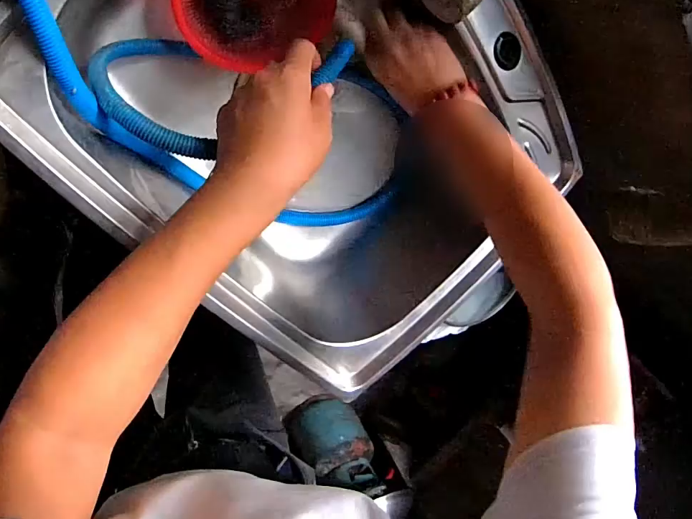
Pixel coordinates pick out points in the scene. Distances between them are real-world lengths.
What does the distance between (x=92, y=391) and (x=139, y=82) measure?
367 millimetres

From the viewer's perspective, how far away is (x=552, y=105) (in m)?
0.430

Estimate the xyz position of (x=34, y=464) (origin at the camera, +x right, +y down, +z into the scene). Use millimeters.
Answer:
(-163, 116, 176)

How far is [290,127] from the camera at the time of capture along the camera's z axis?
0.272 meters

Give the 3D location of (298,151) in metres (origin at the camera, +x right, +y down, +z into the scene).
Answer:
(-0.029, -0.069, 0.276)

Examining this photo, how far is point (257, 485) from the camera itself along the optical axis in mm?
269

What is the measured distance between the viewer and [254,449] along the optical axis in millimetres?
381

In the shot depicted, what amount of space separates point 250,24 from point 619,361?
461 mm

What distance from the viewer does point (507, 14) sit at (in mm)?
360

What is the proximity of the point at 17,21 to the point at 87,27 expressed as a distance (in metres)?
0.168

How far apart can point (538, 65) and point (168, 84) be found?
410 mm

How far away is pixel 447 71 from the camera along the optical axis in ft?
1.202

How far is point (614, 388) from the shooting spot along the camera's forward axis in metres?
0.246

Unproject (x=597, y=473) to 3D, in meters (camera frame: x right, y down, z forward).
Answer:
(0.150, 0.122, 0.203)

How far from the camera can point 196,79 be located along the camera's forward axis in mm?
467

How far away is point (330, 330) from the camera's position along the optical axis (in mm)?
462
